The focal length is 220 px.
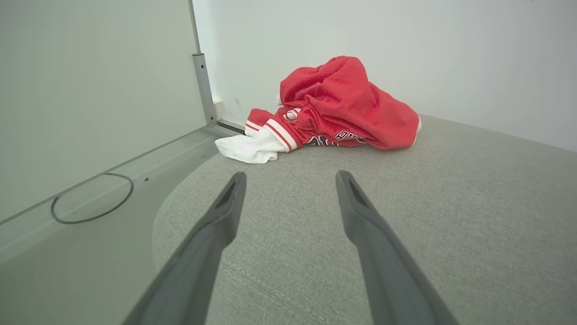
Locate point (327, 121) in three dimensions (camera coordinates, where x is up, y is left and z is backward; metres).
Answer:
(0.076, -0.056, -0.324)

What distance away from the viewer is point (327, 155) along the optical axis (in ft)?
1.09

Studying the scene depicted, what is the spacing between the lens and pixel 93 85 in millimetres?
653

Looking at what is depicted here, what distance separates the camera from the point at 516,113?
1.778ft

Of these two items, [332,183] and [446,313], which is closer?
[446,313]

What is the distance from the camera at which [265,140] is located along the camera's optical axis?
343 millimetres

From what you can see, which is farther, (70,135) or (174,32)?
(174,32)

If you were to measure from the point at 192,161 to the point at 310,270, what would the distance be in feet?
3.25

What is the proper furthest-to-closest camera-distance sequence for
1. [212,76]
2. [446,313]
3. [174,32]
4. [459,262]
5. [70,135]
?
1. [212,76]
2. [174,32]
3. [70,135]
4. [459,262]
5. [446,313]

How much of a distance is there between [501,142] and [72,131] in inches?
42.41

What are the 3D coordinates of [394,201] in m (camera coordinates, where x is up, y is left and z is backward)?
(-0.034, -0.125, -0.259)

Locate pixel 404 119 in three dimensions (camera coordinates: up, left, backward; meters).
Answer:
(0.081, -0.176, -0.333)

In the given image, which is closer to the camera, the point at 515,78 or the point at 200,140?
the point at 515,78

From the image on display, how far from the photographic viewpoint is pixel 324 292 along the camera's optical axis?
19.2 centimetres

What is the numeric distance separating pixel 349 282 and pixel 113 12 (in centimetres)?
94.0

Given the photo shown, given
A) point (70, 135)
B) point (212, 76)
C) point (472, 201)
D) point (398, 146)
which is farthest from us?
point (212, 76)

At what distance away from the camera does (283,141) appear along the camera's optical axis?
1.090 feet

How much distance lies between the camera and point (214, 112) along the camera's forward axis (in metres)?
1.09

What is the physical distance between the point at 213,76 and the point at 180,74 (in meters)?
0.18

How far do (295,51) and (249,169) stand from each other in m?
0.63

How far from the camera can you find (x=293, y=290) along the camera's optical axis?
0.637 feet

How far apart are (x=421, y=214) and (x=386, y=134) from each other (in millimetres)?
121

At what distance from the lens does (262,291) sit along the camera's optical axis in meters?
0.20
